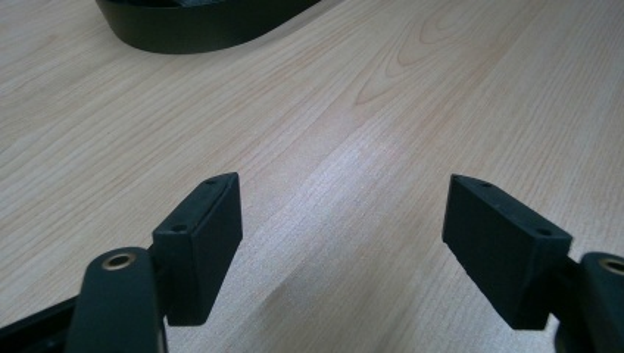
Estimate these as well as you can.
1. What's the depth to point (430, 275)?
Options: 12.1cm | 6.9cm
12.1cm
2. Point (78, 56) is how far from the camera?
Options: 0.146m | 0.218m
0.218m
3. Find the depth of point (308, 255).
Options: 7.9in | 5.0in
5.0in
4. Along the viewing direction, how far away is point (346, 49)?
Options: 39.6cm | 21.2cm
21.2cm
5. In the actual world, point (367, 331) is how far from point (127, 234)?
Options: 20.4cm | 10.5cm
10.5cm
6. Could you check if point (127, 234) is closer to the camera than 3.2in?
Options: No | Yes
No
